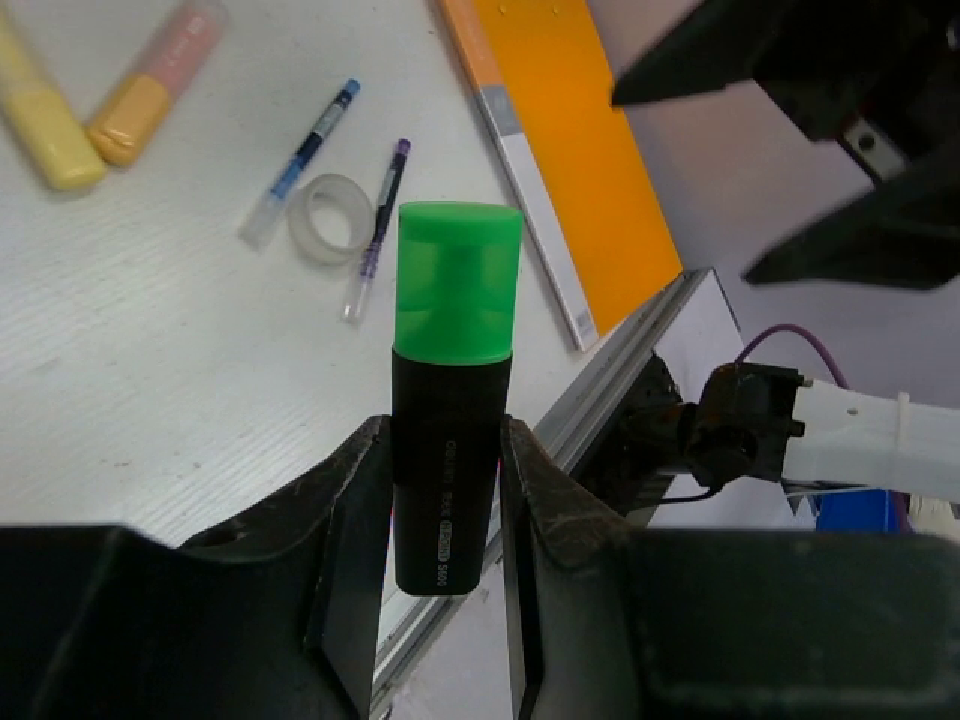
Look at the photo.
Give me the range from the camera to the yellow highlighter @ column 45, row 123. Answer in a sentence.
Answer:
Relative to the camera, the yellow highlighter @ column 45, row 123 sits at a depth of 25.5cm.
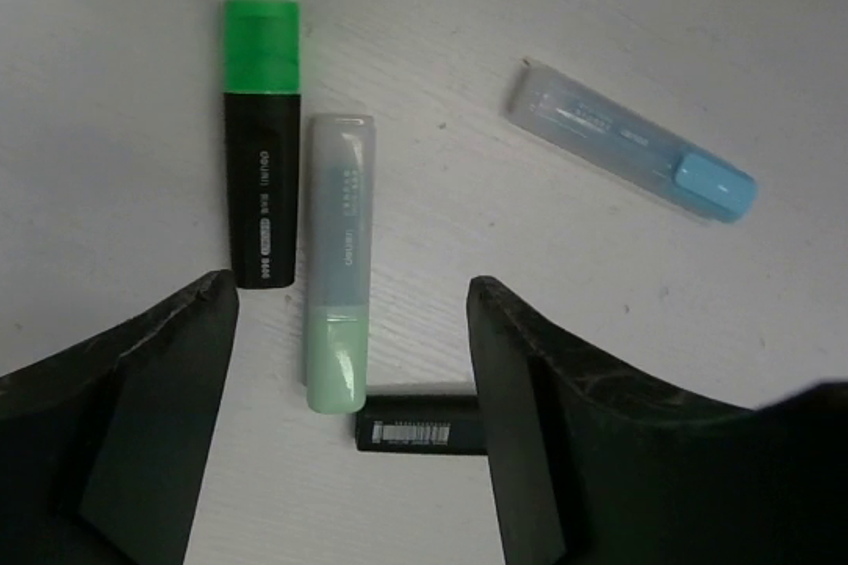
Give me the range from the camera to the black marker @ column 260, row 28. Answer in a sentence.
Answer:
Relative to the camera, the black marker @ column 260, row 28 sits at a depth of 21.0cm.
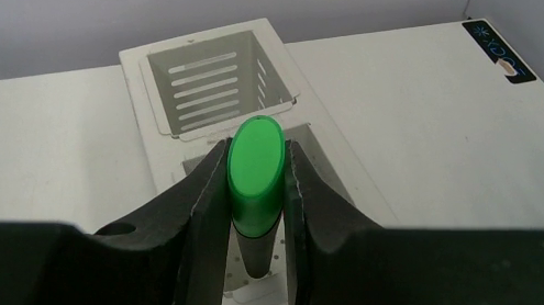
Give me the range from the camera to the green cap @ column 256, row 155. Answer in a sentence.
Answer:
Relative to the camera, the green cap @ column 256, row 155 sits at a depth of 12.2cm.
